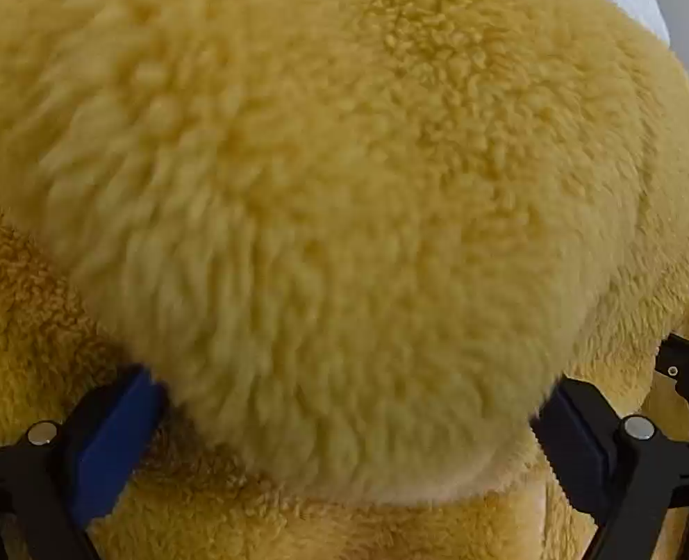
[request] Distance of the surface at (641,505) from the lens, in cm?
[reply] It's roughly 5.0cm from the lens.
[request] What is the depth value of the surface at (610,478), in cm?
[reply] Its depth is about 6.5cm.
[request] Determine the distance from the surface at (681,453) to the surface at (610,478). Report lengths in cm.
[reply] Around 1.5cm, point to point.
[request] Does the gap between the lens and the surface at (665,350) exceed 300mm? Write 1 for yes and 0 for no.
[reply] 0
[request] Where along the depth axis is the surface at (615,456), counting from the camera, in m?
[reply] Depth: 0.067m.
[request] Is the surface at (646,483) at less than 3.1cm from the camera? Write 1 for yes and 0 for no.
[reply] 0
